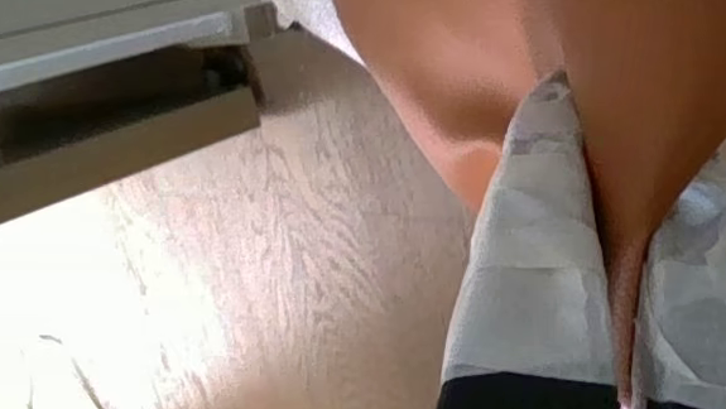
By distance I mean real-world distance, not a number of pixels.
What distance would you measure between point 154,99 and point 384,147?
0.238 m

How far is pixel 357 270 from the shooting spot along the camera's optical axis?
0.852 m

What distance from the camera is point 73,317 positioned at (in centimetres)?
145.6

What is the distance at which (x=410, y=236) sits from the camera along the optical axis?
77.1 cm

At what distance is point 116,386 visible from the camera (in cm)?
143.9

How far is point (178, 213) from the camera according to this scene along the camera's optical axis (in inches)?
42.29

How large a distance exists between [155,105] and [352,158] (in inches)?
7.53

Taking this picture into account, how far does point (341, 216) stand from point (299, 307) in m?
0.165

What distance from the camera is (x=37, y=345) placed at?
64.40 inches

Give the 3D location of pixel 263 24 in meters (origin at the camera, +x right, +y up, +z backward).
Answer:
(-0.086, 0.162, -0.753)

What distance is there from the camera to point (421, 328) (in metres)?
0.815

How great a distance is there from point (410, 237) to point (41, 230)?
84.0 centimetres

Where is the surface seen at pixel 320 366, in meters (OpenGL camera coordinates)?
(-0.044, -0.185, -0.975)

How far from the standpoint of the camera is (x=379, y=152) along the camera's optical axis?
75.7 centimetres

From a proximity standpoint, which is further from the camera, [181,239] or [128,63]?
[181,239]

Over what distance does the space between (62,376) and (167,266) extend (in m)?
0.572

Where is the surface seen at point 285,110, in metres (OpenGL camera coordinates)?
(-0.073, 0.094, -0.835)

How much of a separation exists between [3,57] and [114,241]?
678 millimetres

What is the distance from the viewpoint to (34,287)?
1.538 m
